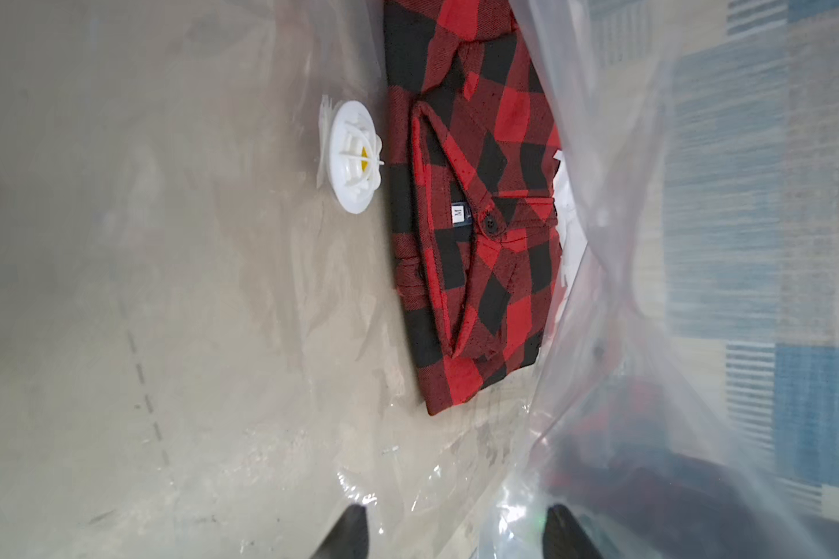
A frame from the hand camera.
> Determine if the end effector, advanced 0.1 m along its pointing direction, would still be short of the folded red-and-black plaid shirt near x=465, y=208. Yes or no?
Yes
